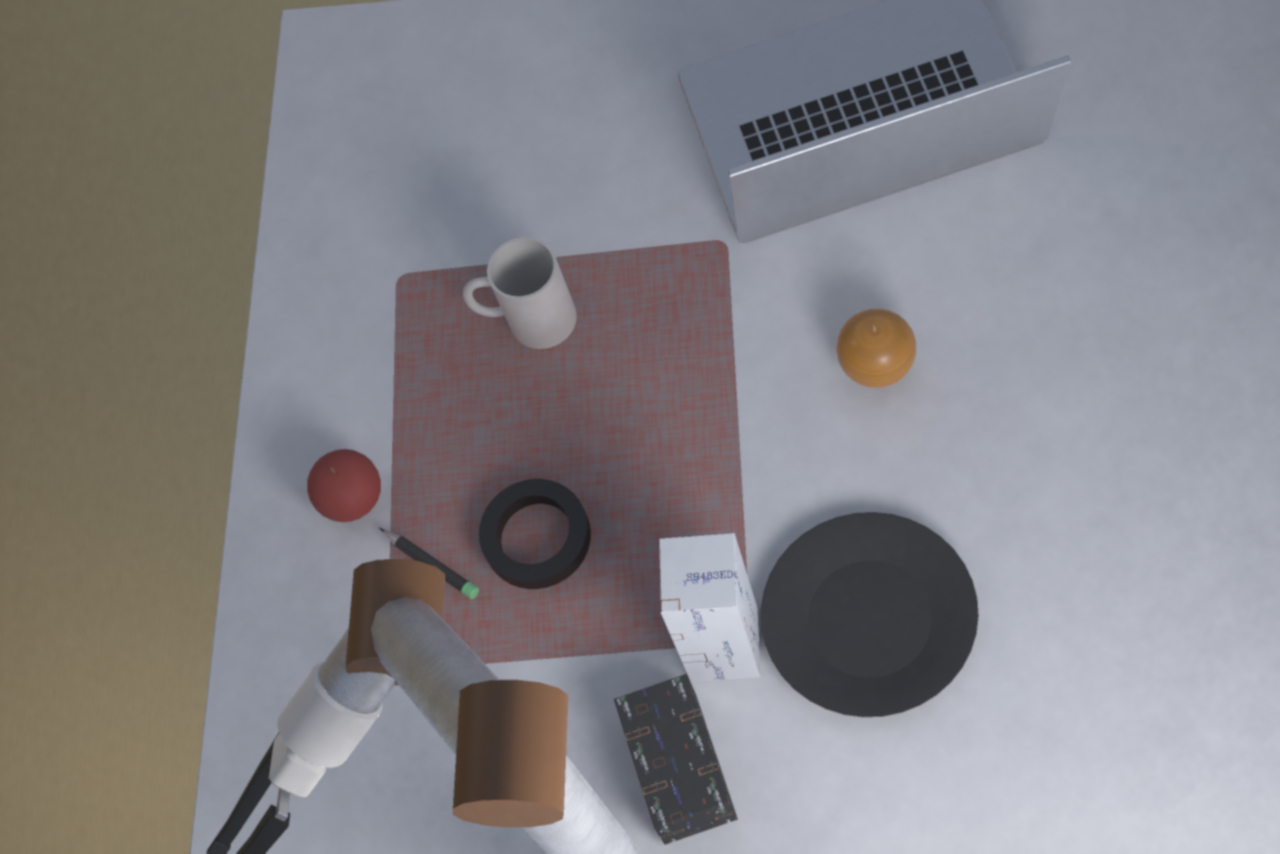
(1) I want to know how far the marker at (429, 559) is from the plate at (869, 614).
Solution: 0.46 meters.
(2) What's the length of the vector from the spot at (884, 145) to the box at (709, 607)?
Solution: 0.53 meters.
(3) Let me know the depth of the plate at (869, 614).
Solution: 2.01 meters.
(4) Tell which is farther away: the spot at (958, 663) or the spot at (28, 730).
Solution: The spot at (28, 730).
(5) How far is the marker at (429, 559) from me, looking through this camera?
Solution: 2.10 meters.
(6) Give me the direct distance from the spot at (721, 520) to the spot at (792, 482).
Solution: 0.08 meters.
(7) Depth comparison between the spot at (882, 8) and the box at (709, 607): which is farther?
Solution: The spot at (882, 8).
